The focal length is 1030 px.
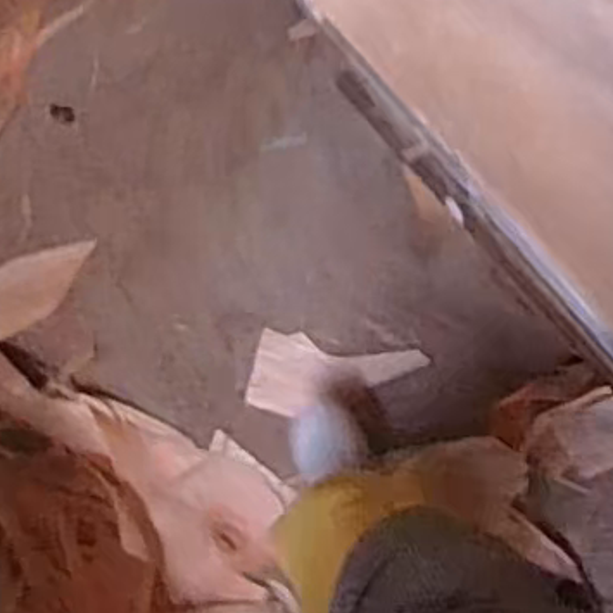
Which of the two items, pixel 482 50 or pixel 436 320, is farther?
pixel 436 320

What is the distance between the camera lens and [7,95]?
1.519 metres

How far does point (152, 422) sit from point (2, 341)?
0.805 feet

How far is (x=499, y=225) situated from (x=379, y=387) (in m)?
0.751

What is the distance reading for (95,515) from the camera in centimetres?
137.9

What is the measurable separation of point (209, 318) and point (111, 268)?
163mm

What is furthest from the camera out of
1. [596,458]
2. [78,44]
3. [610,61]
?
[78,44]

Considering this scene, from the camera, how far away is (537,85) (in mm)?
679

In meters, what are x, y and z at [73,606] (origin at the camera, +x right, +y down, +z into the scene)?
(-0.306, 0.396, 1.339)

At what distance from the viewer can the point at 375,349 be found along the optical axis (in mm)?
1420

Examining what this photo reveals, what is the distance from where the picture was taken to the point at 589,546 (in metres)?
1.365

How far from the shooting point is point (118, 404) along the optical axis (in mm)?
1435

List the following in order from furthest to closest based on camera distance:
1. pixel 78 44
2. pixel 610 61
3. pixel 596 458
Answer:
pixel 78 44
pixel 596 458
pixel 610 61

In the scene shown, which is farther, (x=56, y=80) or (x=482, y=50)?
(x=56, y=80)

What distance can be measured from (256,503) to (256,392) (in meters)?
0.152

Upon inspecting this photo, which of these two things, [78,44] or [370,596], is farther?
[78,44]

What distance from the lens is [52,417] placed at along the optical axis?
1.427 metres

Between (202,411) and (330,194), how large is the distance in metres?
0.356

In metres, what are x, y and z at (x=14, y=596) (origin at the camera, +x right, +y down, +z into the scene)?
(-0.381, 0.380, 1.333)

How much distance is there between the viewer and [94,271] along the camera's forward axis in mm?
1482

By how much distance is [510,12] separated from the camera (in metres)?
0.680

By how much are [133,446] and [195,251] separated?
0.288 meters

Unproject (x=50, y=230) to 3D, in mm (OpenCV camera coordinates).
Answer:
(-367, -107, 1501)
